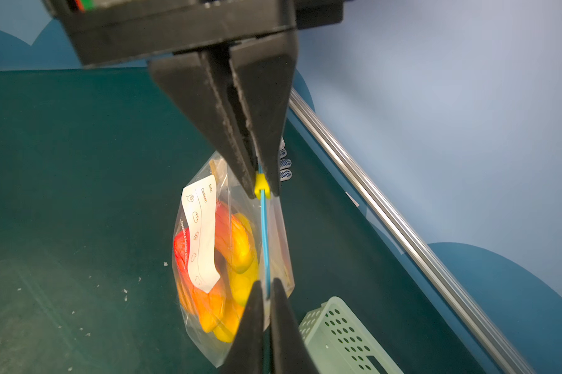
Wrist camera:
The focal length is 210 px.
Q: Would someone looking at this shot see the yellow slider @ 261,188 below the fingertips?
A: no
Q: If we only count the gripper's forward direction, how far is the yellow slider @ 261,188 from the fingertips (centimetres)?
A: 3.9
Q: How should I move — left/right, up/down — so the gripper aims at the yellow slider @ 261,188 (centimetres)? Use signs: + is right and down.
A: (-0.1, -3.0)
